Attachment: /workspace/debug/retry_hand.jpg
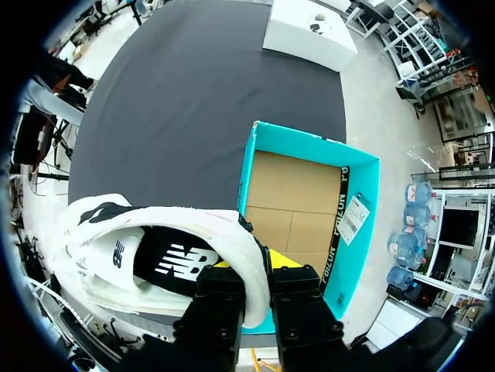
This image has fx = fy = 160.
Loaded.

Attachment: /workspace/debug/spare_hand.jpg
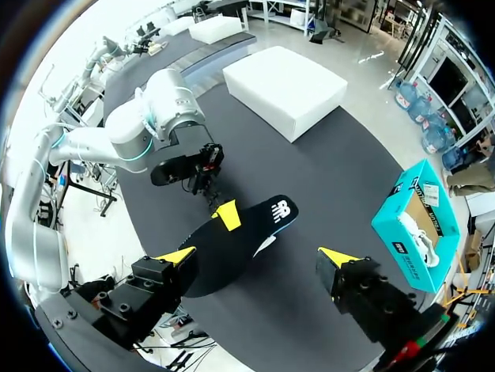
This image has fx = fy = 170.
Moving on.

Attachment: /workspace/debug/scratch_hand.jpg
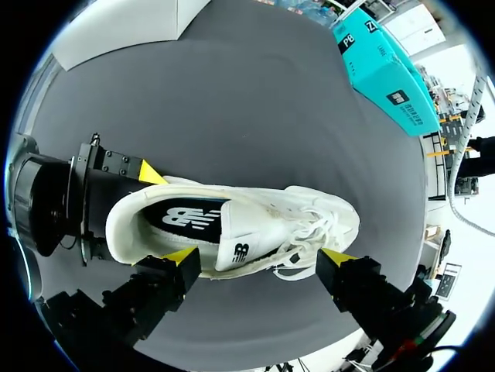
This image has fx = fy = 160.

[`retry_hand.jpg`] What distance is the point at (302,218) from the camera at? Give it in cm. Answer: Approx. 41.8 centimeters.
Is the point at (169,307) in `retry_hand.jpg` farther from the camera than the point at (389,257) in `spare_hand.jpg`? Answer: No.
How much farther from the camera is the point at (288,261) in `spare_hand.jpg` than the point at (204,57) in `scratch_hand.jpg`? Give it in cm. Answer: 25.8 centimeters.
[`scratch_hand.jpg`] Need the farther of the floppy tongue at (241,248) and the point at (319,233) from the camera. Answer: The point at (319,233).
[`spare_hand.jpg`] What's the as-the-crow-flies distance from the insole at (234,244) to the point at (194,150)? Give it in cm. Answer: Approx. 14.6 centimeters.
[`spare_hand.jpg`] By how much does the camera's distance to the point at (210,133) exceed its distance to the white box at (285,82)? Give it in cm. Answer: Approx. 15.0 centimeters.
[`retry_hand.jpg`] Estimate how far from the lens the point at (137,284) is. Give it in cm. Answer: Approx. 8.8 centimeters.
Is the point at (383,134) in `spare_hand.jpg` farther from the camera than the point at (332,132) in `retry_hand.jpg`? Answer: Yes.
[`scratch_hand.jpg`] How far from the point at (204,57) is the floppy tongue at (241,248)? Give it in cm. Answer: Approx. 28.4 centimeters.
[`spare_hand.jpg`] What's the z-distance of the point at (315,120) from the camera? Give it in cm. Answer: Approx. 52.5 centimeters.
